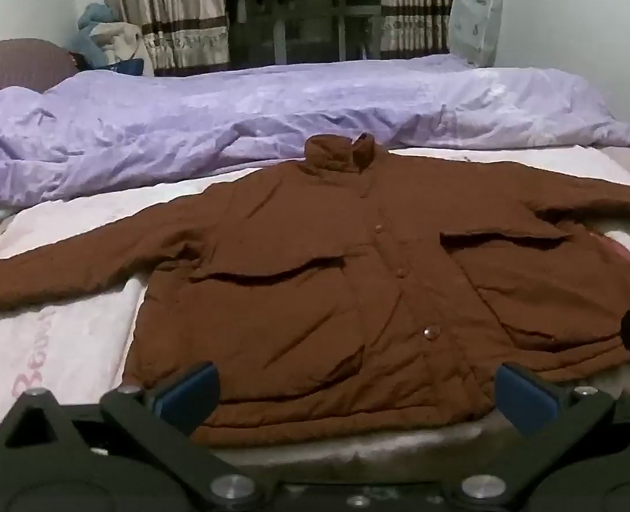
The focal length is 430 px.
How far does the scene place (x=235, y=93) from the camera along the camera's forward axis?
1.113m

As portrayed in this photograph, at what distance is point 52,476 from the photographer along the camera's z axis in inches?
2.16

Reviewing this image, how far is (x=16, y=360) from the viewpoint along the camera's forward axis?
39.2cm

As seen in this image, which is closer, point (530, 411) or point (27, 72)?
point (530, 411)

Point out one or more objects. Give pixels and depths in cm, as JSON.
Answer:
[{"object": "pale pink sheet", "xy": [6, 344], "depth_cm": 41.5}, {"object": "brown padded jacket", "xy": [349, 288], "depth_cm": 43.4}, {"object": "rumpled purple duvet", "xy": [236, 122], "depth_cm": 89.4}]

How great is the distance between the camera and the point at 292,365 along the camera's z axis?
13.44 inches

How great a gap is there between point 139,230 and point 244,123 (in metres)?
0.393

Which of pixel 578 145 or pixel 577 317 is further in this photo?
pixel 578 145

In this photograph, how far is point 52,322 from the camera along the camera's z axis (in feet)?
1.474

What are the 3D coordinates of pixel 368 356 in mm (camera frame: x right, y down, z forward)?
(43, 83, 347)

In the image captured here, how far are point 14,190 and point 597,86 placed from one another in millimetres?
2184

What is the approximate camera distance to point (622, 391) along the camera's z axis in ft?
0.976

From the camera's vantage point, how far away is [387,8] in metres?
2.451

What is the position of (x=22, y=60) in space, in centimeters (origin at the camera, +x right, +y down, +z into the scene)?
(-141.4, -90.9, 151.8)

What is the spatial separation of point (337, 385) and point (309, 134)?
2.130 feet

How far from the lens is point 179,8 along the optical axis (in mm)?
2252

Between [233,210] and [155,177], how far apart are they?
0.941 ft

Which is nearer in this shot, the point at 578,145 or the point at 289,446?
the point at 289,446
